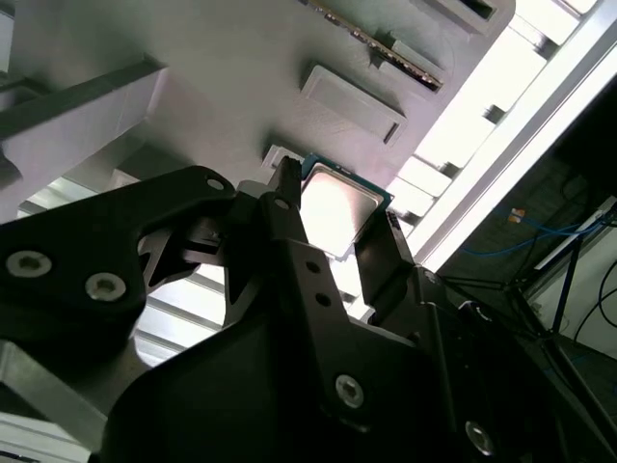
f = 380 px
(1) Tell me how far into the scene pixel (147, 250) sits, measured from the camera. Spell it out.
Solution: nine centimetres
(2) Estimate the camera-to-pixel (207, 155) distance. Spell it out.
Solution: twenty-three centimetres
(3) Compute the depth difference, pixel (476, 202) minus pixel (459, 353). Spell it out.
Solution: sixteen centimetres
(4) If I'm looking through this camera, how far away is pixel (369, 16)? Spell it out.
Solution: nineteen centimetres
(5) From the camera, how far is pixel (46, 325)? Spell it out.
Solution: six centimetres
